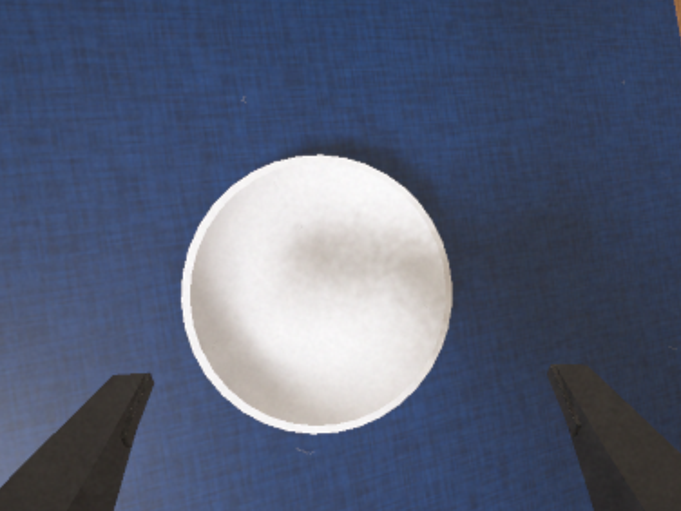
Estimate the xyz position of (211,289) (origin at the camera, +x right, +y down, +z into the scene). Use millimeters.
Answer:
(-52, 14, 202)

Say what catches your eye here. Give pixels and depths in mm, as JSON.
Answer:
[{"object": "bowl", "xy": [316, 294], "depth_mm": 225}]

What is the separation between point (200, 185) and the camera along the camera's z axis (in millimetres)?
219

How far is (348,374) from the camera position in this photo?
22.1 centimetres

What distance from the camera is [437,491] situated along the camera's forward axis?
23.8 centimetres

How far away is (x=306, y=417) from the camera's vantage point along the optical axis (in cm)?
20.1

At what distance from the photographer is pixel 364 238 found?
232mm

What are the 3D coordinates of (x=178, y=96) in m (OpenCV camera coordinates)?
(-0.070, -0.069, 0.219)

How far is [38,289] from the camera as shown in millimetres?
200

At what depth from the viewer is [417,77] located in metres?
0.252

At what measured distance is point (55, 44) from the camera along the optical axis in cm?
20.8
